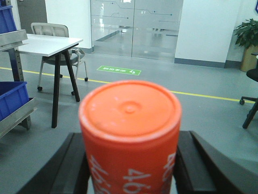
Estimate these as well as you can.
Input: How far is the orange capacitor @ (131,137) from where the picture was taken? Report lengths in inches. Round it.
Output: The depth is 3 inches.
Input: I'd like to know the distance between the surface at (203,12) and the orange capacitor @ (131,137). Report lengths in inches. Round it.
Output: 157 inches or so.
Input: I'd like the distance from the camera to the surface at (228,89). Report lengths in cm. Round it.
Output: I'd say 292 centimetres.
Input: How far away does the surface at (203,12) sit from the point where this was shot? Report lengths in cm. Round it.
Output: 356 centimetres or so.
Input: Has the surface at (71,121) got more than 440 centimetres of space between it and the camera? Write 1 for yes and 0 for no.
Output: 0
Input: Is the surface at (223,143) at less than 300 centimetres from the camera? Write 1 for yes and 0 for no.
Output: 1
